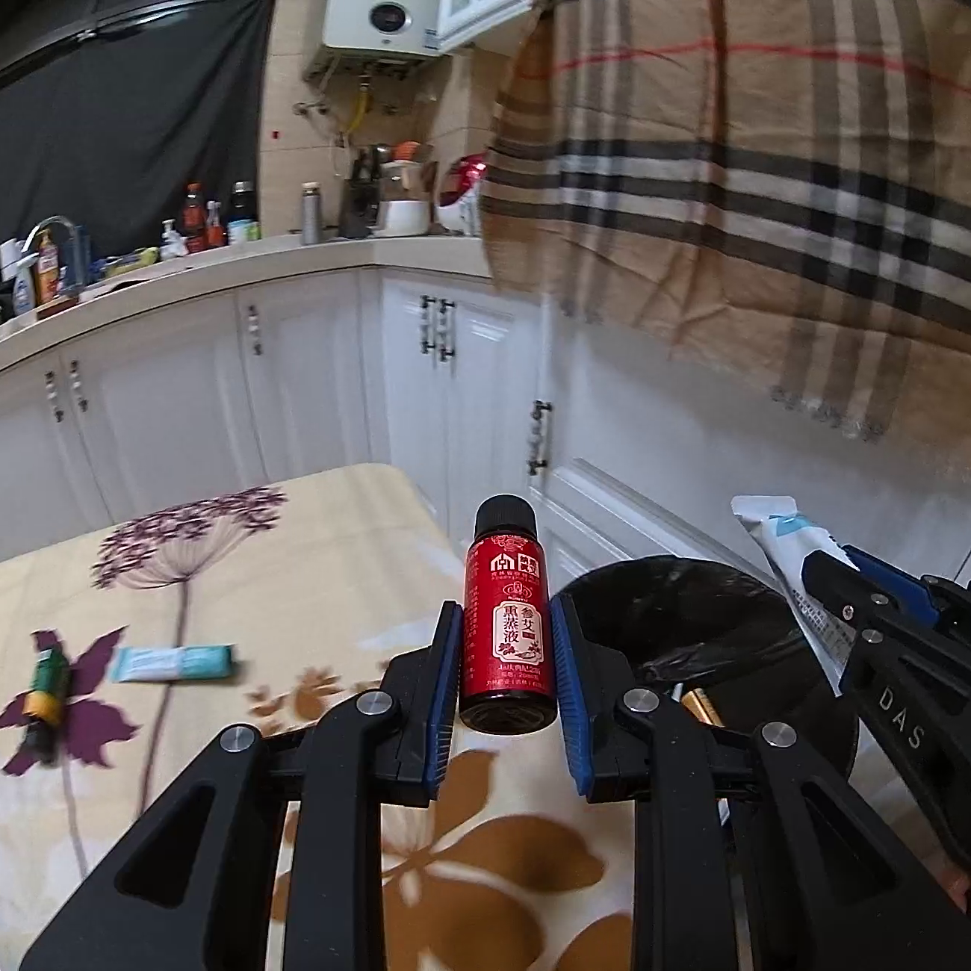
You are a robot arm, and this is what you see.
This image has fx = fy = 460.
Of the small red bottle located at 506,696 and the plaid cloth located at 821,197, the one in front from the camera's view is the small red bottle.
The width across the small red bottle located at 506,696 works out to 2 centimeters.
